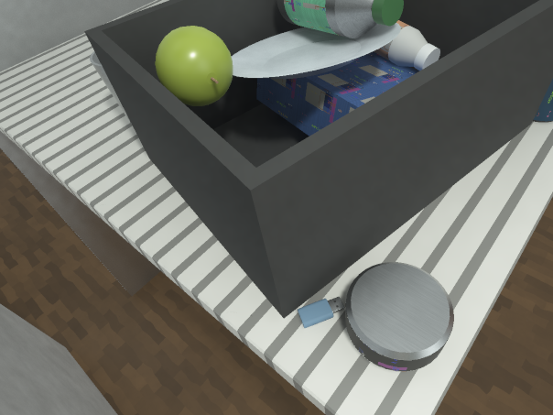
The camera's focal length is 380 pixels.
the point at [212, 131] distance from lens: 10.0 in.
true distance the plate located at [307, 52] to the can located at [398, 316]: 11.7 in.
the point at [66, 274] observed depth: 54.2 in.
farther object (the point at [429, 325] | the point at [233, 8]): The point at [233, 8].
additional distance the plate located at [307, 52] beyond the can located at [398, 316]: 5.1 in.
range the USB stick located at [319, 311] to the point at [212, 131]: 7.2 in.
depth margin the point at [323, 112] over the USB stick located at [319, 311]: 3.0 in.
